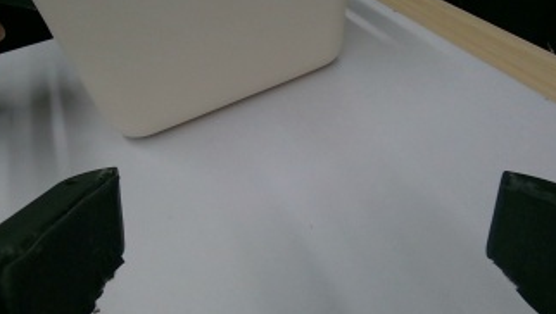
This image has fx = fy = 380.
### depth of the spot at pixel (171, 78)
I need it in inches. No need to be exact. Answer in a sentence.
The spot at pixel (171, 78) appears at a camera distance of 12in.

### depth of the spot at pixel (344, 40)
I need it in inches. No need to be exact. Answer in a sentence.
The spot at pixel (344, 40) appears at a camera distance of 16in.

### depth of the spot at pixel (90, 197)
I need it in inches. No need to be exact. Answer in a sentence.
The spot at pixel (90, 197) appears at a camera distance of 3in.

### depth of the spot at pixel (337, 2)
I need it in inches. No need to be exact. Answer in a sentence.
The spot at pixel (337, 2) appears at a camera distance of 13in.

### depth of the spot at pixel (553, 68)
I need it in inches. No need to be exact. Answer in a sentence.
The spot at pixel (553, 68) appears at a camera distance of 15in.

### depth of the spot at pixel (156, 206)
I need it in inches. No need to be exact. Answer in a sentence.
The spot at pixel (156, 206) appears at a camera distance of 11in.

